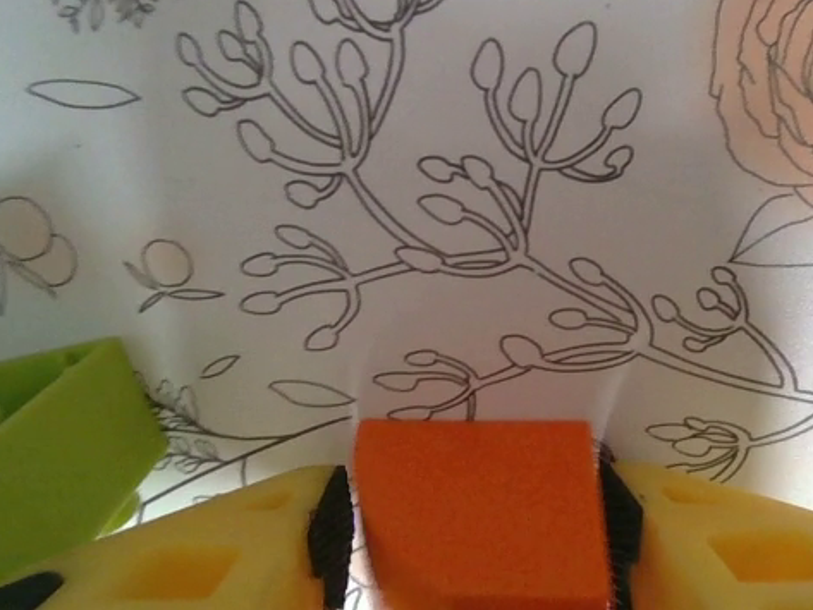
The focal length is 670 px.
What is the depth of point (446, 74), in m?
0.08
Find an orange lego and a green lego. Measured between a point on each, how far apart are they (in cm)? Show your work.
Orange lego: pixel (483, 514), depth ≈ 7.8 cm
Green lego: pixel (36, 445), depth ≈ 7.3 cm
Gap across the image ≈ 5.0 cm
Depth gap = 7.8 - 7.3 = 0.5 cm
Distance = √(gap across the image² + depth gap²) = √(5.0² + 0.5²) = 5.0 cm
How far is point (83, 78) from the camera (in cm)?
8.0
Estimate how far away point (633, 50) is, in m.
0.07
